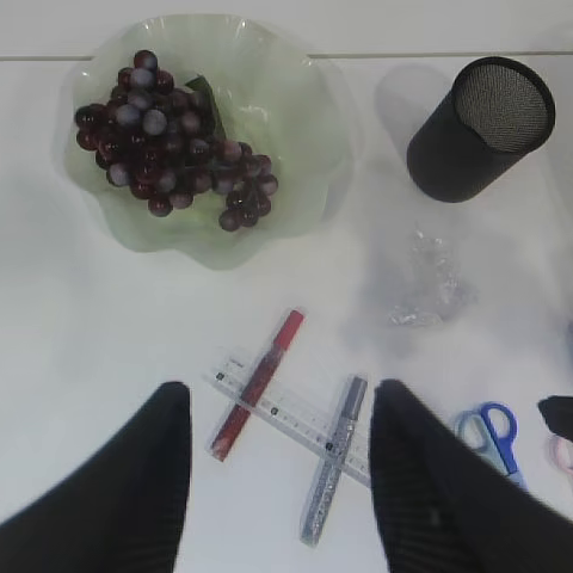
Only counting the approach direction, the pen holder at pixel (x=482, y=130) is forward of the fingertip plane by 40 cm.
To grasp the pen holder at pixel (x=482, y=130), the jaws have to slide right.
